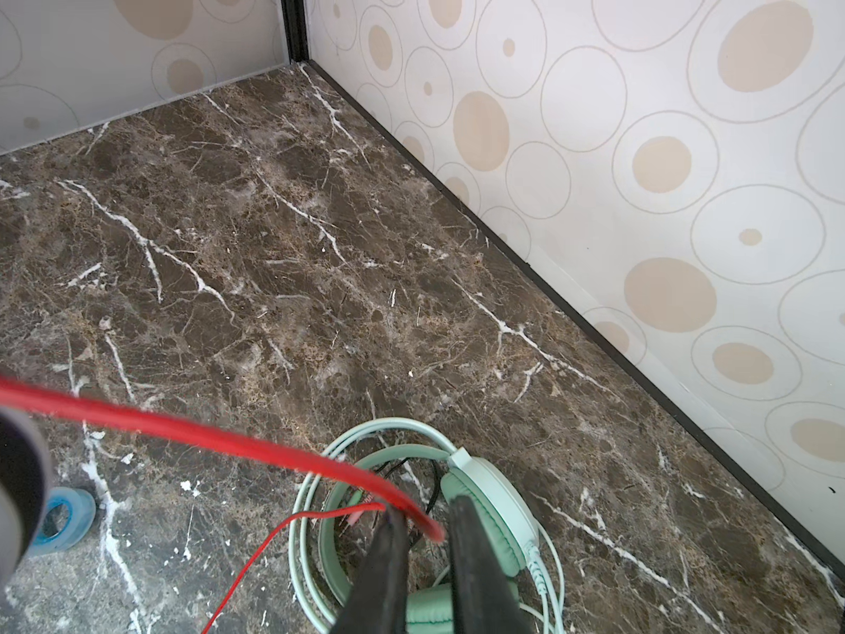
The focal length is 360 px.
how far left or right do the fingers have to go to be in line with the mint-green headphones 1.7 inches to the right
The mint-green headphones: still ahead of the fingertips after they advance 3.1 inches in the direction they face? Yes
